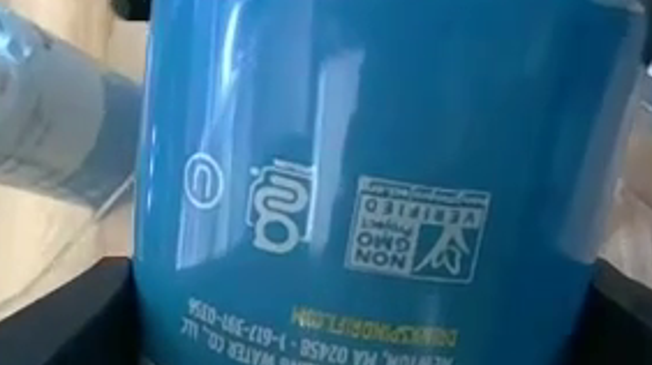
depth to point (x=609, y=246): 30 cm
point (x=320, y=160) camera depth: 8 cm
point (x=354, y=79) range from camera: 7 cm
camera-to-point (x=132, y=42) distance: 38 cm
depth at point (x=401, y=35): 7 cm
